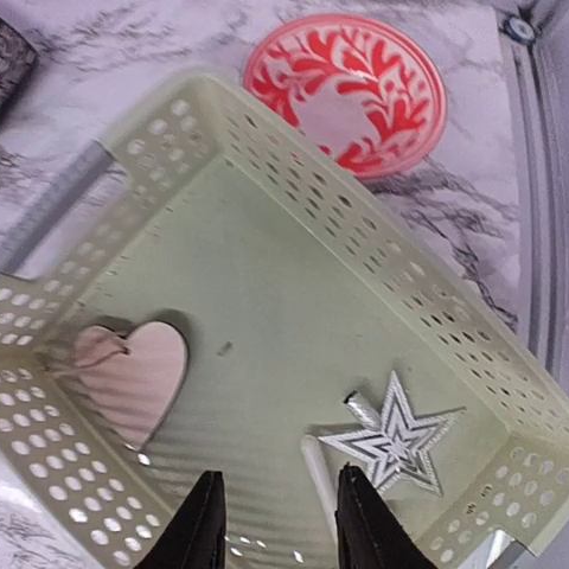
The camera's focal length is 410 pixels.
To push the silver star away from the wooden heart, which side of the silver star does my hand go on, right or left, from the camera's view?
left
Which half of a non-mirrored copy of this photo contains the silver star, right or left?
right
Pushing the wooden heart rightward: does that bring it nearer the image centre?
yes
